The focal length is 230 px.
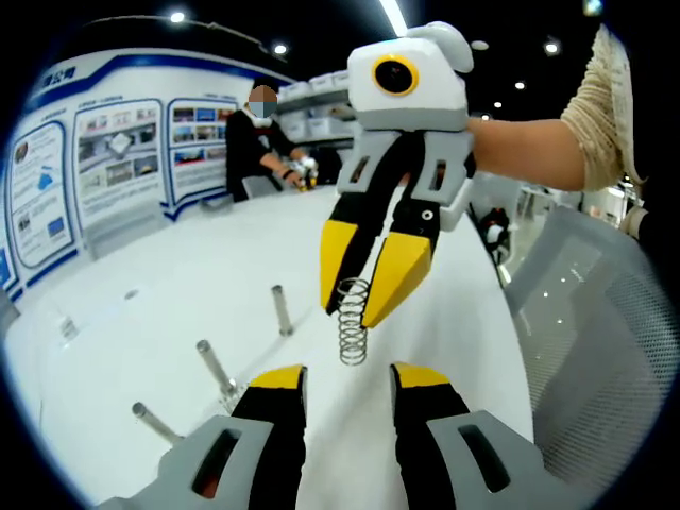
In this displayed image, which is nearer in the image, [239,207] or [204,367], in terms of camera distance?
[204,367]

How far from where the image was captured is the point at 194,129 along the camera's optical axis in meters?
1.632

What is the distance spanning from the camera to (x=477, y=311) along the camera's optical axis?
24.9cm

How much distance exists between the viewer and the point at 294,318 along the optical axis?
0.258 meters

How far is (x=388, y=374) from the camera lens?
7.09 inches

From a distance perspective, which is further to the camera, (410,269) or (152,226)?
(152,226)

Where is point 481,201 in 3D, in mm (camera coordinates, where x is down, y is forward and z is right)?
(-352, 1125, 817)

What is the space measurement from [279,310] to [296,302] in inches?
2.87

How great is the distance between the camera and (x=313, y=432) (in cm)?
12.9

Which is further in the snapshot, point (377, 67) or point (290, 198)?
point (290, 198)

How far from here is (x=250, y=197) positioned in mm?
1320

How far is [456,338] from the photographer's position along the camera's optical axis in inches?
8.40

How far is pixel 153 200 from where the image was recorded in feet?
2.387

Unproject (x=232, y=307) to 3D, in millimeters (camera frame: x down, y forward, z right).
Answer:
(63, 274, -151)

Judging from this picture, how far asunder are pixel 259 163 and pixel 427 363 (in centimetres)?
146.7

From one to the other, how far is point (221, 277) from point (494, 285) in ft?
1.506

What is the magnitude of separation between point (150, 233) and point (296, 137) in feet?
7.194

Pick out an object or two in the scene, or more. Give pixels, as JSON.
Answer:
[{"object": "small coiled steel spring", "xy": [351, 320]}]
